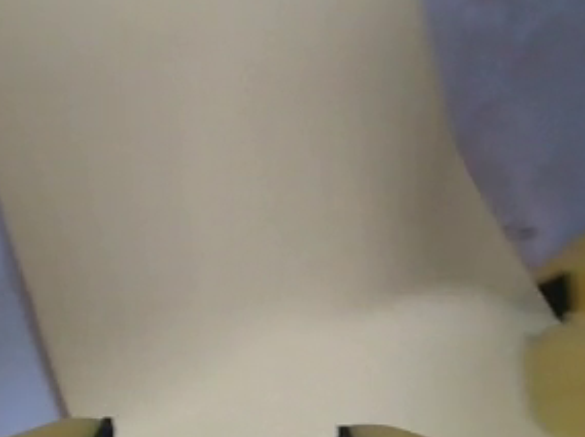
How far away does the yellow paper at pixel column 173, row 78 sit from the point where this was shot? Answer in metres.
0.136 metres
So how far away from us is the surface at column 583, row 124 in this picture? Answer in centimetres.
20.5 centimetres
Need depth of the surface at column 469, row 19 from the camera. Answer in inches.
7.1 inches
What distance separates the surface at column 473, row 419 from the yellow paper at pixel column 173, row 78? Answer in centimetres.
10.1 centimetres
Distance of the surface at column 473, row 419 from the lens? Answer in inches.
7.2 inches
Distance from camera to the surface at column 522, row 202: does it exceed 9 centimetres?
yes
